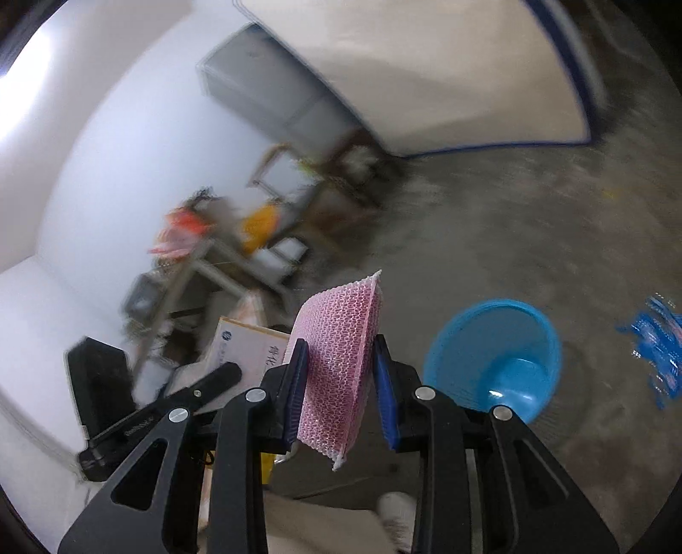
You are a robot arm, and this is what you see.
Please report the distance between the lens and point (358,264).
Point (358,264) is at a depth of 1344 mm.
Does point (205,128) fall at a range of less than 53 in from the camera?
no
